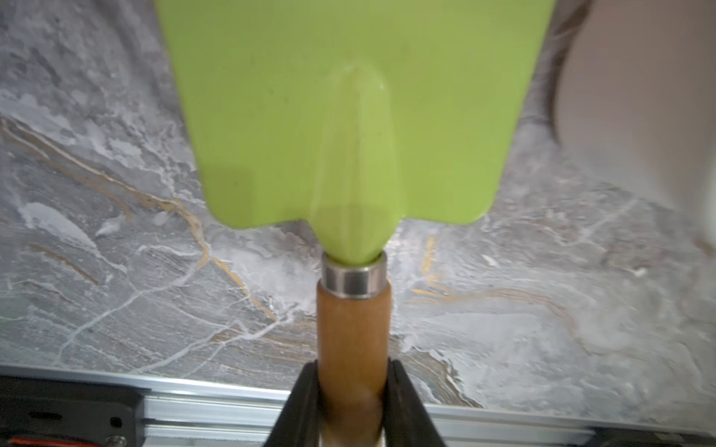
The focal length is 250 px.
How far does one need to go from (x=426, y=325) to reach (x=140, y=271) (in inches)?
6.26

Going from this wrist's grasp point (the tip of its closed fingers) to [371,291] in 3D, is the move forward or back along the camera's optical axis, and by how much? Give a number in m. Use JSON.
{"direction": "back", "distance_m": 0.028}

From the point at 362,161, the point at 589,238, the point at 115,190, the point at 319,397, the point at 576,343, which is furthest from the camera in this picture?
the point at 576,343

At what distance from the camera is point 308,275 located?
0.431 ft

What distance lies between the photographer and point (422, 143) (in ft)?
0.20

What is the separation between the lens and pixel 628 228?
145 mm

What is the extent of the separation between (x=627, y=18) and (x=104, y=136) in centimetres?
18.0

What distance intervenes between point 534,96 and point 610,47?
28 millimetres

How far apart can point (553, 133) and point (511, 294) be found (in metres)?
0.09

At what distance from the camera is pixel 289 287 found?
0.438 feet

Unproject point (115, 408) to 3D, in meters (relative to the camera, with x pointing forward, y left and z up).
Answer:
(0.151, 0.143, -0.102)

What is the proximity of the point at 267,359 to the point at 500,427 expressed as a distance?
222 mm

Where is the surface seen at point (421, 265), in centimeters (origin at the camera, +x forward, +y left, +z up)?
(13.9, -3.9, -1.9)

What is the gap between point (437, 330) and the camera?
0.16 m

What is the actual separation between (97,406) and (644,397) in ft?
1.44

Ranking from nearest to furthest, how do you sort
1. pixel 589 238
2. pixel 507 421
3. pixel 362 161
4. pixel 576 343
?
pixel 362 161, pixel 589 238, pixel 576 343, pixel 507 421

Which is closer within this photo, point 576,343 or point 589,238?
point 589,238

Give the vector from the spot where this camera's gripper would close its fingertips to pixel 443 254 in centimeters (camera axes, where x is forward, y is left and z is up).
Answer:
(4.3, -5.1, 3.7)

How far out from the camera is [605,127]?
0.08 metres

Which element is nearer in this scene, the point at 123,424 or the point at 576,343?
the point at 123,424

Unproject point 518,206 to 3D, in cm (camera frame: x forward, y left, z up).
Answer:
(13.1, -8.7, 1.1)

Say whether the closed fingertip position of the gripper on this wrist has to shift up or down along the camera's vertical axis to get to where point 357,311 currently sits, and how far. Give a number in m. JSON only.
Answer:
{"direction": "up", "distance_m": 0.030}

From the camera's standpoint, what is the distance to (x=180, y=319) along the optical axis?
5.29 inches

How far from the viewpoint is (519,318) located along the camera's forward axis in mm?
167

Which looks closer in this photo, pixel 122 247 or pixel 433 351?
pixel 122 247

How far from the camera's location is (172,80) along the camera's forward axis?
9.0cm

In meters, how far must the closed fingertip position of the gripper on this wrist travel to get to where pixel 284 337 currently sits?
0.07
